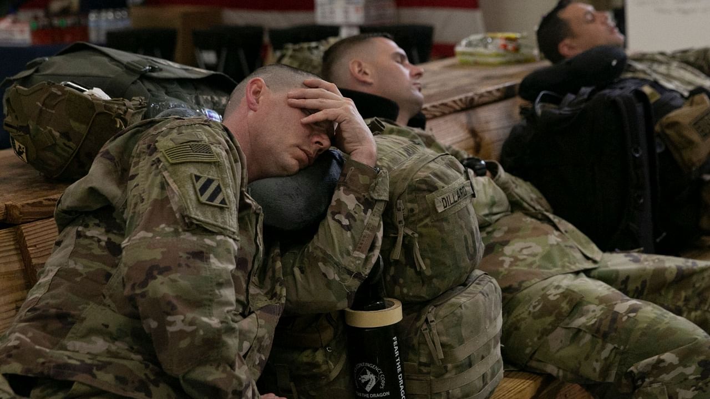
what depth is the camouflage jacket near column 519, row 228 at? 3.22 metres.
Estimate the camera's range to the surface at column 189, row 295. 2.24 metres.
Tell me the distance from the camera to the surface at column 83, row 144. 2.69 metres.
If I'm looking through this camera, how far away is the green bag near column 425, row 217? 2.67 metres.
